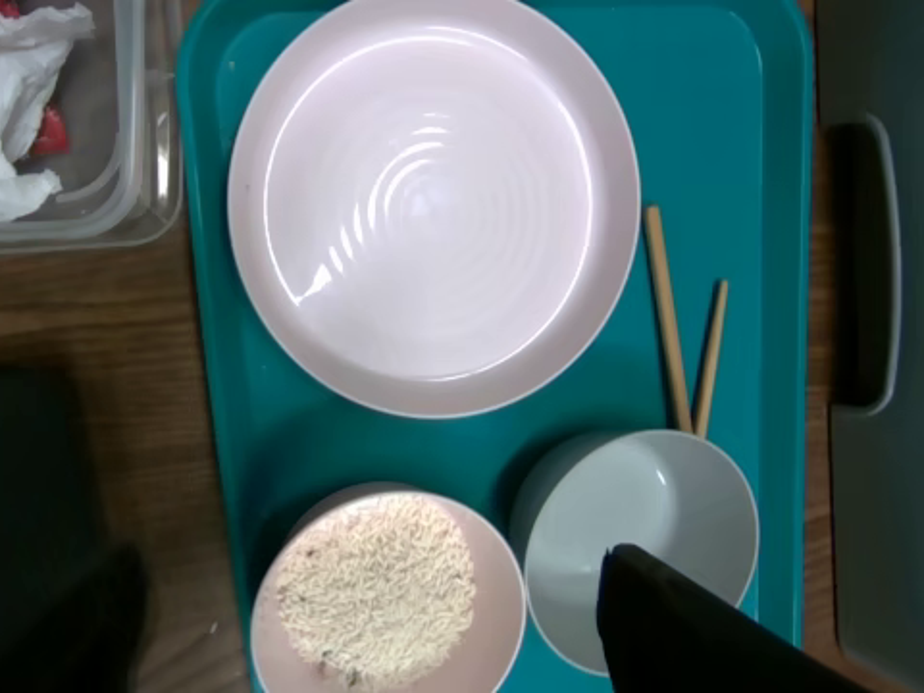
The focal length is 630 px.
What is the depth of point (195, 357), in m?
0.283
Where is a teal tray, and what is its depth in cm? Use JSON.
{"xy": [705, 60], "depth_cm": 31.1}
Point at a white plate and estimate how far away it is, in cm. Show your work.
Pixel: (436, 176)
Opposite edges: (230, 208), (638, 208)
Size in pixels = 638 - 230 = 408 px
Actual size ~ 18.7 cm
Distance from the camera = focal length * actual size / size in pixels = 630 * 18.7 / 408 = 28.9 cm
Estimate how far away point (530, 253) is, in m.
0.300
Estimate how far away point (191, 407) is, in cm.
28.5
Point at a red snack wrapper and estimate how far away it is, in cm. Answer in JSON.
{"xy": [51, 143], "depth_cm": 24.6}
